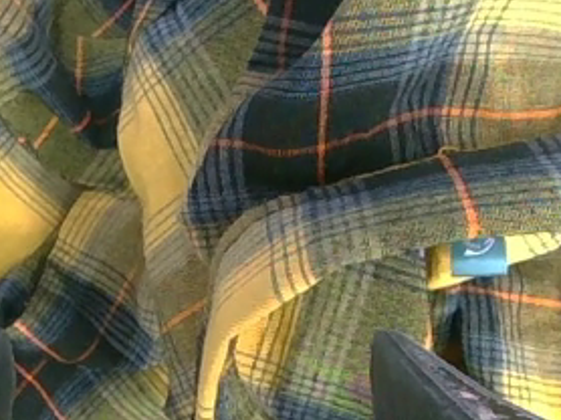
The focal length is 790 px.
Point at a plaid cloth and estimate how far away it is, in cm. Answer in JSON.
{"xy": [208, 241], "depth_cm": 22.2}
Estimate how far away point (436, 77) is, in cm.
20.5
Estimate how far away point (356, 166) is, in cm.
20.8
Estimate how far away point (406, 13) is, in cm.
18.4
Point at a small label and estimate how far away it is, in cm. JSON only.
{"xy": [477, 257], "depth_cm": 21.8}
